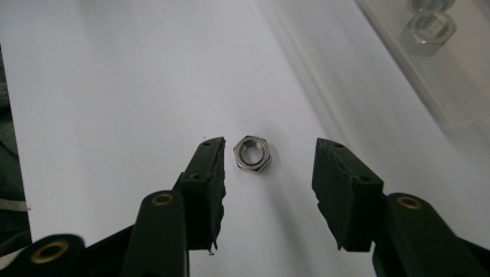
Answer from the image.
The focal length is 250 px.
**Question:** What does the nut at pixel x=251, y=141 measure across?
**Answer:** 0.9 inches

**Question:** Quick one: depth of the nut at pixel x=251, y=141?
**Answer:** 6.3 inches

